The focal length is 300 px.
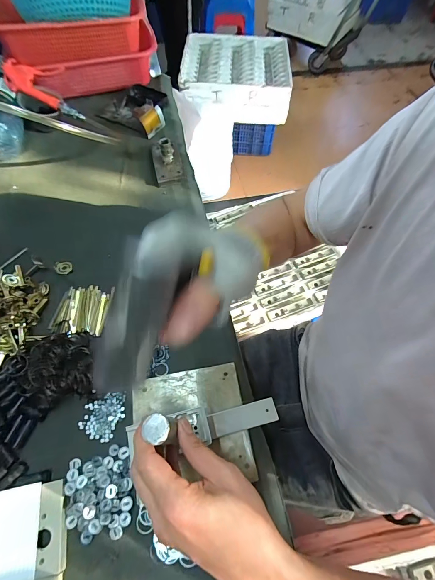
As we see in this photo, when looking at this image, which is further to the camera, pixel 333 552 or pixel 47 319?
pixel 333 552

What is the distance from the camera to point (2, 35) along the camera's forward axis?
649 mm

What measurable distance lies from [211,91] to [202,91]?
0.151 ft

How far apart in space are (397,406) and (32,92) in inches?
35.81

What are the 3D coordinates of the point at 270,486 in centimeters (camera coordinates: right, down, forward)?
(6.9, 25.7, 38.2)

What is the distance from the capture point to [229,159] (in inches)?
59.54

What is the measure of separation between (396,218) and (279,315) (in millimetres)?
656

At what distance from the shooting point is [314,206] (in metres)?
0.371

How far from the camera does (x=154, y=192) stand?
0.633 m

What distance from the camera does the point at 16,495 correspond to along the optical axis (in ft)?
1.200

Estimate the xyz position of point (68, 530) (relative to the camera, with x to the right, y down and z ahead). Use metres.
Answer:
(-0.180, 0.292, 0.357)

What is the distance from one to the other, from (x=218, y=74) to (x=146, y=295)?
177.0cm

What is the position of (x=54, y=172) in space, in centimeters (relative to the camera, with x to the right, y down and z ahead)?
(-36.0, -26.1, 66.7)

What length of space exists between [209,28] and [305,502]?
241.1 centimetres

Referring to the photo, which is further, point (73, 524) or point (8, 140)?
point (8, 140)

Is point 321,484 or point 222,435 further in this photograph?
point 321,484

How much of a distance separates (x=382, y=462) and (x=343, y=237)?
0.992ft

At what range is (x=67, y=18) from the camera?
64.1 cm

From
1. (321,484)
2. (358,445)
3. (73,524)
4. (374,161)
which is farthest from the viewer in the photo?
(321,484)

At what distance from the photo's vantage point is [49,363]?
0.443 meters

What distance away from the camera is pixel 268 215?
0.405 meters

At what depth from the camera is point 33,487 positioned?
1.214ft

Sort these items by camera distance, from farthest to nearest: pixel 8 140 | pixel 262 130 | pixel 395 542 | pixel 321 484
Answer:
pixel 262 130, pixel 8 140, pixel 395 542, pixel 321 484
